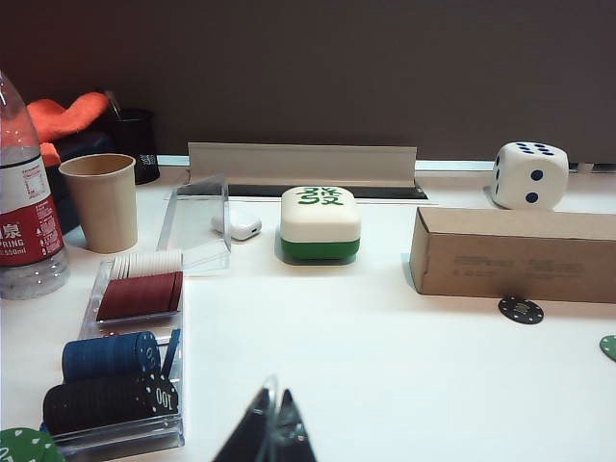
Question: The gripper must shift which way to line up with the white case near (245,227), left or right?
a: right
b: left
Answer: b

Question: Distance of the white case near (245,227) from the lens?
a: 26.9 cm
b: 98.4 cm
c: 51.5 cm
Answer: c

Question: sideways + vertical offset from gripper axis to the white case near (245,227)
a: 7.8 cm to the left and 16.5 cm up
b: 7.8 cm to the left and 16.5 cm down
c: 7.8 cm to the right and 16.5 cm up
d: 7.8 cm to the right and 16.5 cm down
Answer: b

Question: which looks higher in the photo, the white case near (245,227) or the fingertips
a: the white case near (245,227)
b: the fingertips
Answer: a

